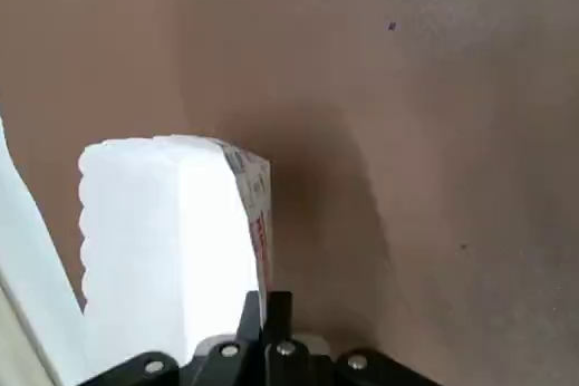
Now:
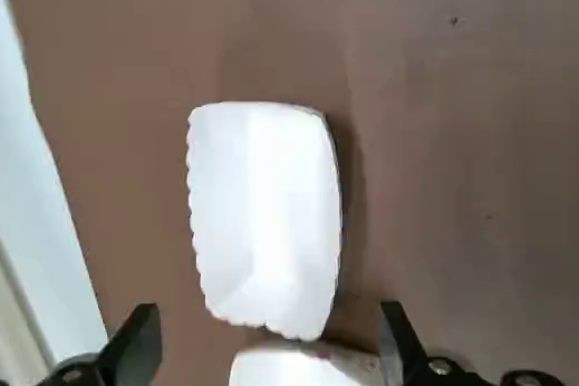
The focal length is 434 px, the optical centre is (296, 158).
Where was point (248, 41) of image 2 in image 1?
[186, 75]
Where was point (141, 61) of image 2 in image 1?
[94, 107]
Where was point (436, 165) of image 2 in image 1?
[397, 191]
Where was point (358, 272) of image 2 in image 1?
[334, 314]
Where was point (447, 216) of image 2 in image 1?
[418, 249]
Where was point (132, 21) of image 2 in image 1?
[80, 67]
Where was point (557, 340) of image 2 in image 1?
out of view
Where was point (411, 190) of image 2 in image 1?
[374, 221]
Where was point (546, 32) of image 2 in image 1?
[495, 26]
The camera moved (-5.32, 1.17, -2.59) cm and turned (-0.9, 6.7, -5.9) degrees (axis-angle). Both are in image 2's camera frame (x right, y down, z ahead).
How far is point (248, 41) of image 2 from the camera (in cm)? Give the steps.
Match in image 1: (186, 75)
Lens distortion: small
With the camera's turn undone = (186, 75) rotated by (0.9, -6.7, 5.9) degrees = (140, 51)
Parallax in x = 140 - 248 = -108 px
Pixels from centre = 140 - 296 = -156 px
Depth = (focal length * move right - pixels from centre * move ahead) / parallax = (434 * (-5.32) - (-156) * (-2.59)) / (-108) = (-2308.88 - 404.04) / (-108) = -2712.92 / (-108) = 25.1 cm
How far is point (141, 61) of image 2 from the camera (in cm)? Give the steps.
Match in image 1: (94, 107)
Lens distortion: small
With the camera's turn undone = (94, 107) rotated by (0.9, -6.7, 5.9) degrees = (35, 72)
Parallax in x = 35 - 141 = -106 px
Pixels from centre = 35 - 296 = -261 px
Depth = (focal length * move right - pixels from centre * move ahead) / parallax = (434 * (-5.32) - (-261) * (-2.59)) / (-106) = (-2308.88 - 675.99) / (-106) = -2984.87 / (-106) = 28.2 cm
